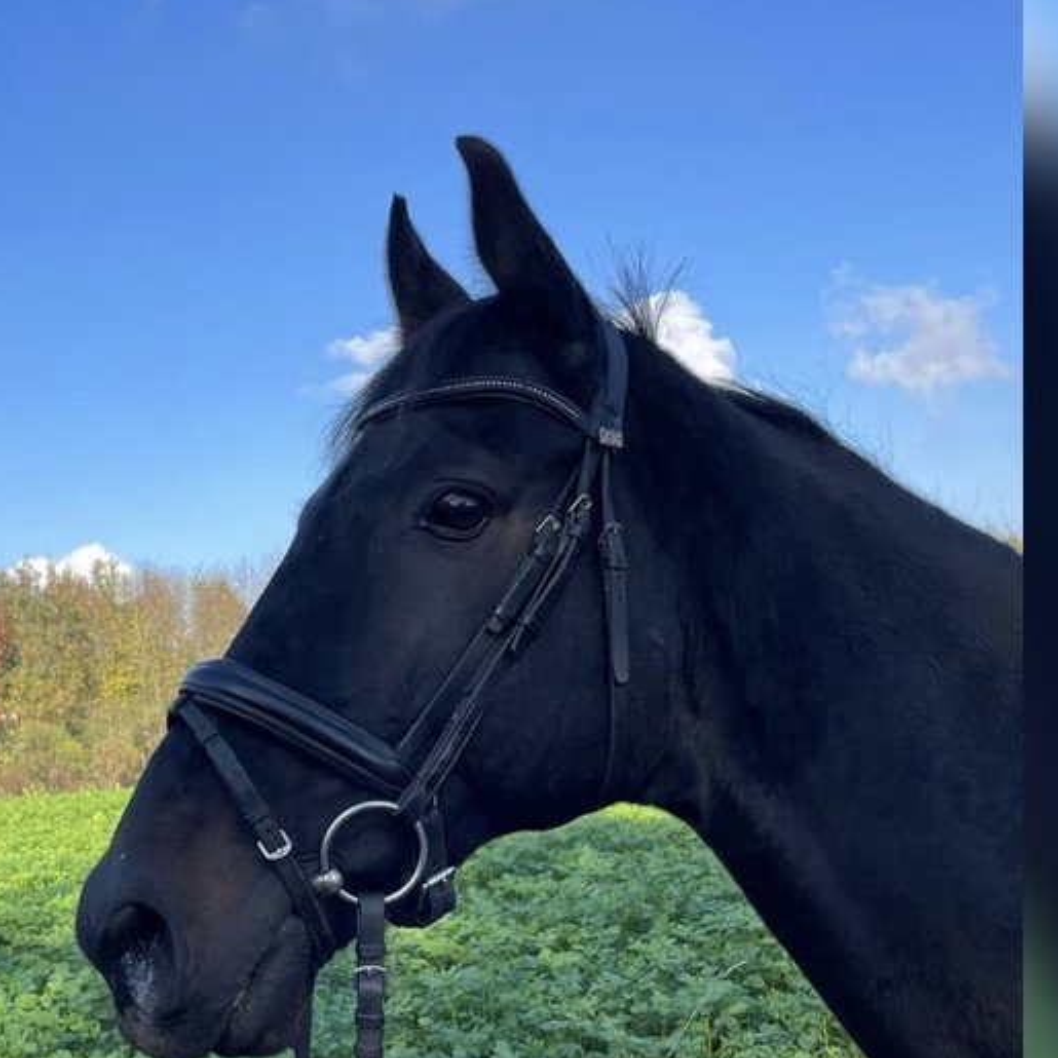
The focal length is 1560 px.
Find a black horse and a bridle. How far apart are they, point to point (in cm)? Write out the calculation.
Black horse: pixel (699, 670), depth ≈ 114.5 cm
Bridle: pixel (372, 904), depth ≈ 111.2 cm
Offset across the image ≈ 29.6 cm
Depth offset = 114.5 - 111.2 = 3.3 cm
Straight-line distance = sqrt(offset across the image^2 + depth offset^2) = sqrt(29.6^2 + 3.3^2) = 29.8 cm
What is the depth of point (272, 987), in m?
1.113
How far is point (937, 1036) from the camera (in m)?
1.041
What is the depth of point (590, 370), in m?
1.148
